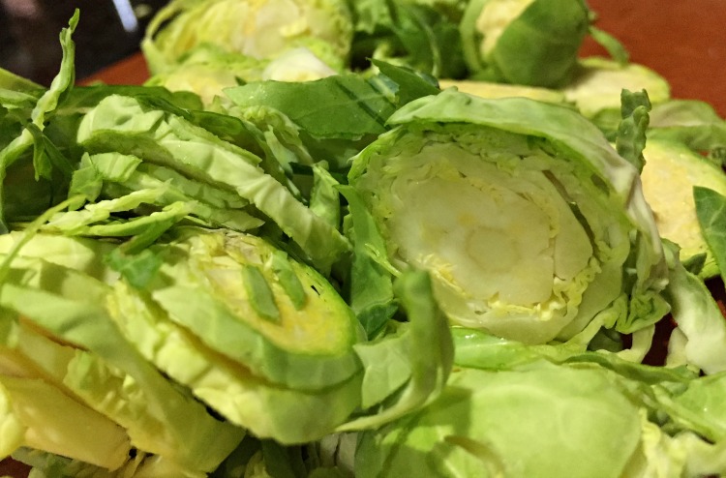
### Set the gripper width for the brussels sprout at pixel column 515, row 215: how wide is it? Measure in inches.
Approximately 1.1in

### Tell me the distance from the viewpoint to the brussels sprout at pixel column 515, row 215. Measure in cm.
Approximately 12.6cm

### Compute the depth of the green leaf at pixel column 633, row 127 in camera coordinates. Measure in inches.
Approximately 5.1in

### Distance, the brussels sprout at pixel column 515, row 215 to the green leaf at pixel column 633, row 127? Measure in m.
Approximately 0.019m

